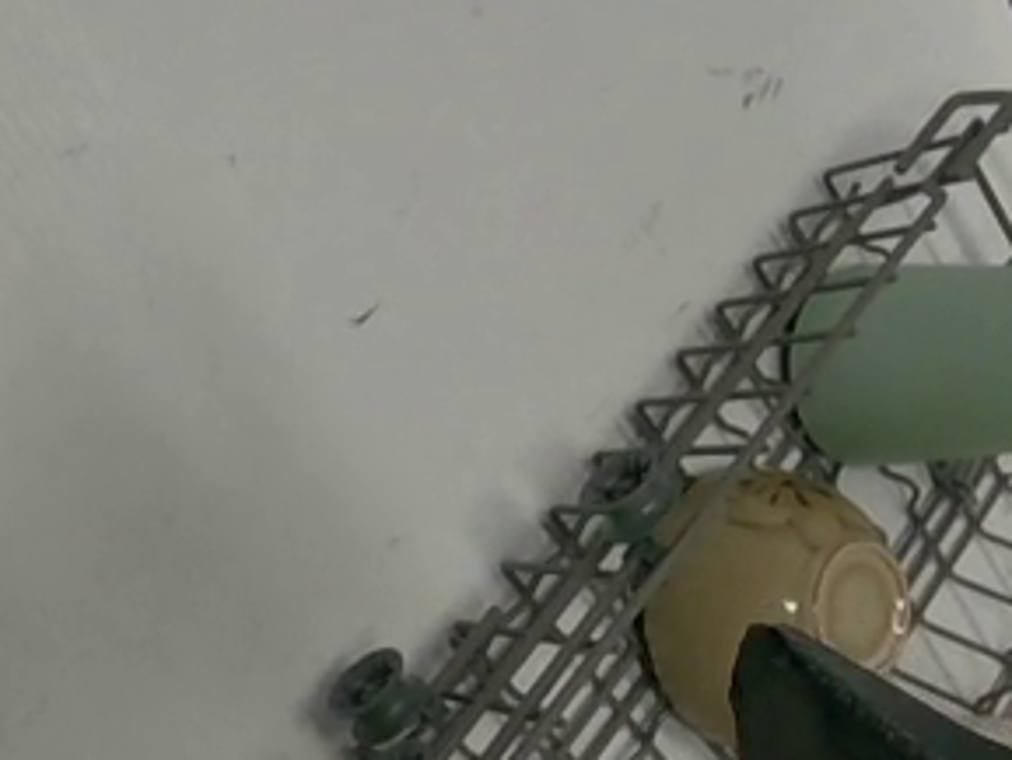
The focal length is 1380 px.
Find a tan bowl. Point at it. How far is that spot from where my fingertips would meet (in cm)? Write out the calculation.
Where the fingertips would meet: pixel (343, 645), depth ≈ 14.9 cm
Tan bowl: pixel (796, 558), depth ≈ 49.7 cm
Forward = object depth - fingertip depth = 49.7 - 14.9 = 34.8 cm
Right of the fingertips ≈ 15.1 cm
Down from the fingertips ≈ 1.0 cm
Straight-line distance = sqrt(forward^2 + right^2 + down^2) = sqrt(34.8^2 + 15.1^2 + 1.0^2) = 37.9 cm
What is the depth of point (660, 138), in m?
0.54
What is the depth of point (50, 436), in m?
0.42
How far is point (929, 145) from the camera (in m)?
0.54
